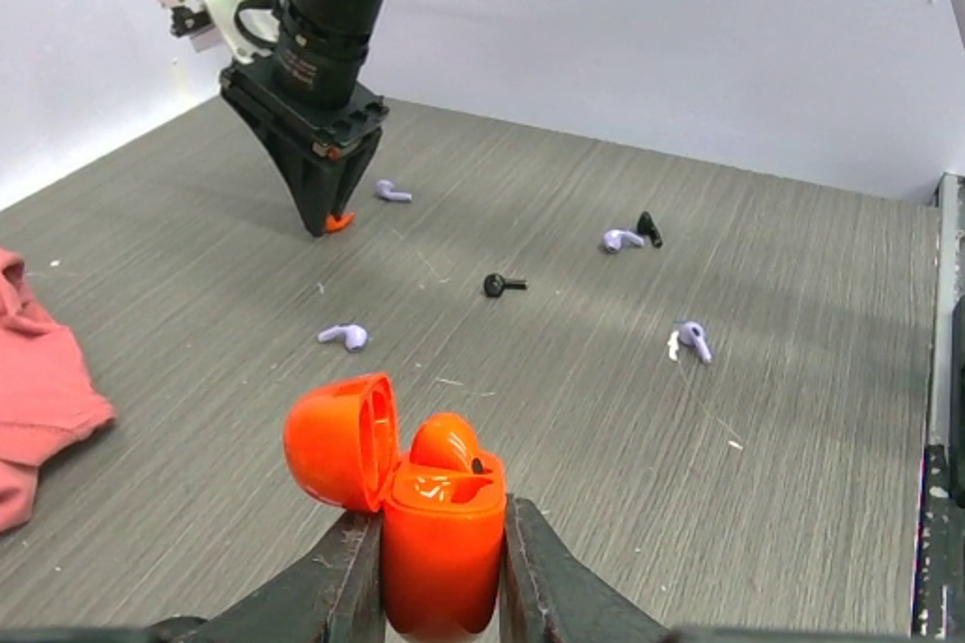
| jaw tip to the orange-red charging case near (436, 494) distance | 24 mm |
